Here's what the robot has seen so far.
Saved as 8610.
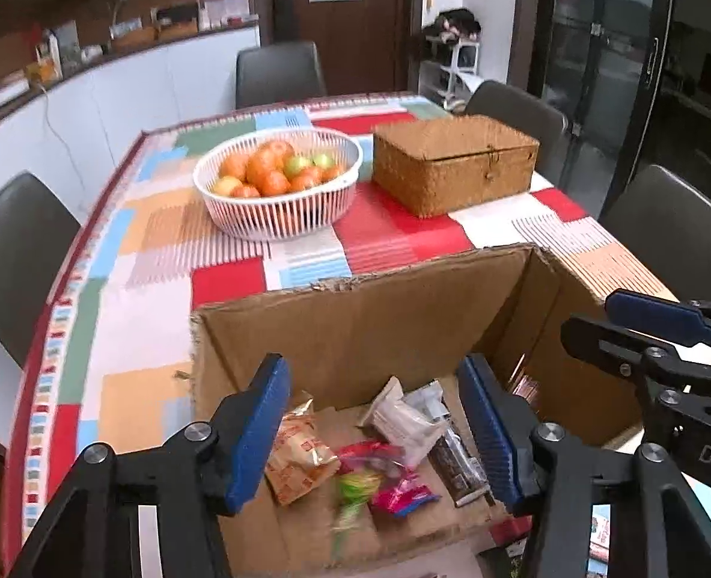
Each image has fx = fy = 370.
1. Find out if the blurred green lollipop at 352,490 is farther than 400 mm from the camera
no
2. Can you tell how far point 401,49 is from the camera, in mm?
2010
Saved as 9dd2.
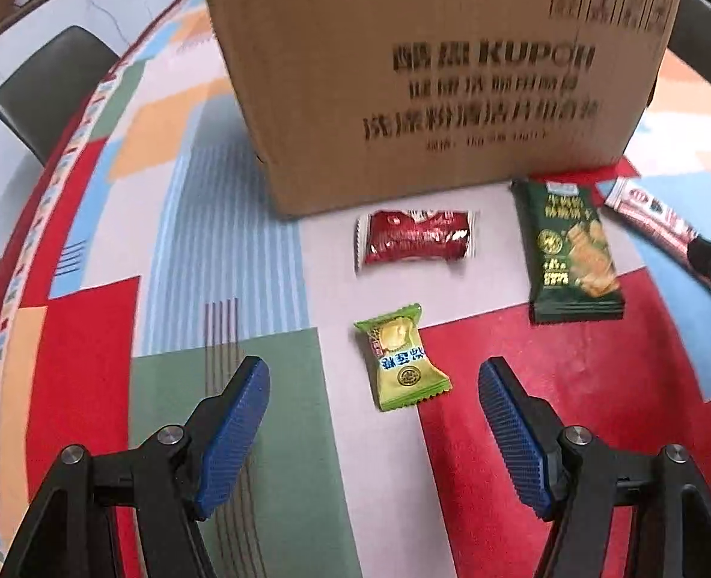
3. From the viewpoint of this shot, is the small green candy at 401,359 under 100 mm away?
no
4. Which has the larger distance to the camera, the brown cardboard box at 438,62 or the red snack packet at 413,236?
red snack packet
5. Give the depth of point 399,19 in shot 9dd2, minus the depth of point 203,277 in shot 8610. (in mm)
-325
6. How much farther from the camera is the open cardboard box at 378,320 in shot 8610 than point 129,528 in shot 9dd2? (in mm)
108
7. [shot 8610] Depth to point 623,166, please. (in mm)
1171
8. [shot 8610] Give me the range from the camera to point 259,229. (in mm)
468
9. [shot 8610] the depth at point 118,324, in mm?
378
